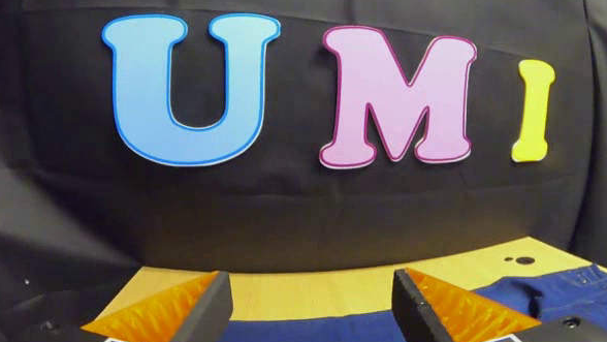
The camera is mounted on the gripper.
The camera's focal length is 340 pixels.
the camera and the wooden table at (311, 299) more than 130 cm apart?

no

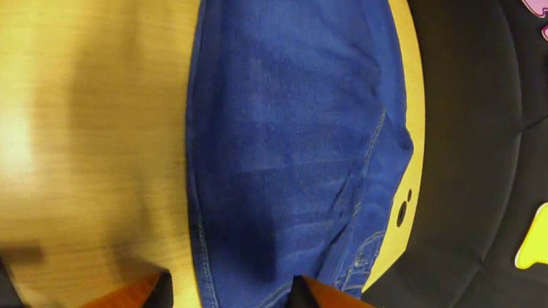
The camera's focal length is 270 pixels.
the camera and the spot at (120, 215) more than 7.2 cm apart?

yes

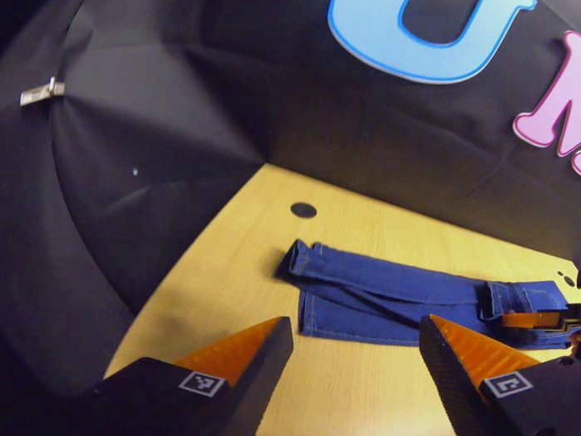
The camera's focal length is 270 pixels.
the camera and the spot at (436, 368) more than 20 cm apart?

no

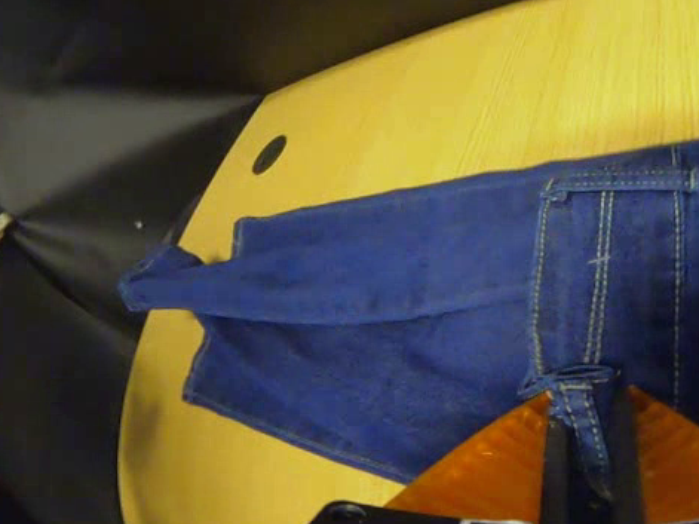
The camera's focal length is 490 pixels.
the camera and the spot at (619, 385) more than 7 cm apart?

yes

